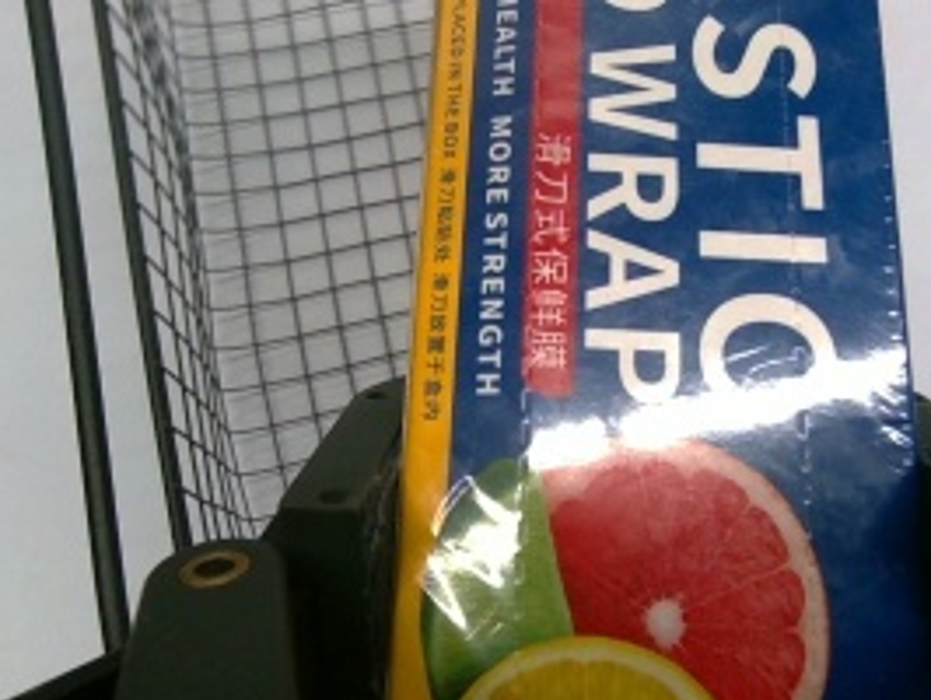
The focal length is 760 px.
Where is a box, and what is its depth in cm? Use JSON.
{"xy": [663, 673], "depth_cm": 7.3}
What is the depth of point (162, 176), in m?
0.247
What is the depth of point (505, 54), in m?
0.089
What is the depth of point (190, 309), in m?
0.240
